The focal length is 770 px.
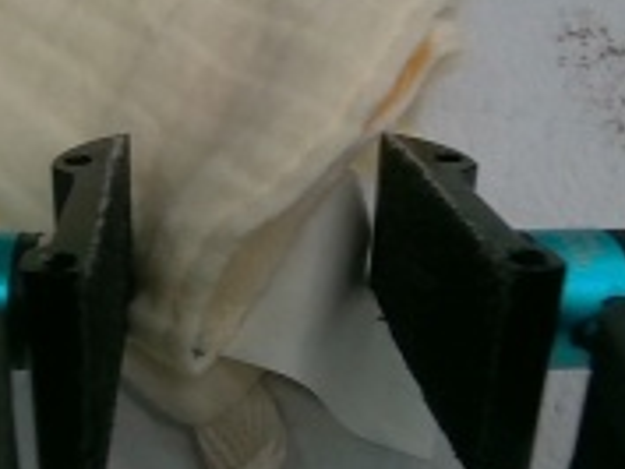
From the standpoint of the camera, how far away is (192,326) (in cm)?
9.1

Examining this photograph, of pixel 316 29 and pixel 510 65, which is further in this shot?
pixel 510 65

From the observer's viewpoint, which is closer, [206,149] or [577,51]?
[206,149]

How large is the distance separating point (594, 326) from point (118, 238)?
1.91 inches

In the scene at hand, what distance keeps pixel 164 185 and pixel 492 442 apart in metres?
0.047

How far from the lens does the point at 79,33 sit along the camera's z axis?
10.2 centimetres

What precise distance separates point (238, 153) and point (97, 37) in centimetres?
2.8

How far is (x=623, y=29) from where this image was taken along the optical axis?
0.141 metres

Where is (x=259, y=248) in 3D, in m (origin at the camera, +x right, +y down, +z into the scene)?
(-0.007, 0.002, 0.095)

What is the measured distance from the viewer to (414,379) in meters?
0.099

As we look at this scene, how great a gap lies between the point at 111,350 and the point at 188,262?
1.6cm

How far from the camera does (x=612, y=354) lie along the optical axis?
7.0cm

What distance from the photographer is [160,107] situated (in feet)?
0.320

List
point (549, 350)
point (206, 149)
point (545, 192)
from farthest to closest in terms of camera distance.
1. point (545, 192)
2. point (206, 149)
3. point (549, 350)

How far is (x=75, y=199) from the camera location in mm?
77

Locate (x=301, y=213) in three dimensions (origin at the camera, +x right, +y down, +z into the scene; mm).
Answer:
(-2, -3, 97)

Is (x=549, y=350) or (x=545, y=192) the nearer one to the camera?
(x=549, y=350)

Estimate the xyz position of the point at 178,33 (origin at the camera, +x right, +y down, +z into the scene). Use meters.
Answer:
(-0.018, -0.027, 0.100)

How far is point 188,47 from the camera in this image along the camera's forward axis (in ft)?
0.326

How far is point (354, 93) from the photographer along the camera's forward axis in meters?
0.097

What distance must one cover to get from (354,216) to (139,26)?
3.9 cm

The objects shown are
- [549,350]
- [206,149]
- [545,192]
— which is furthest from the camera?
[545,192]
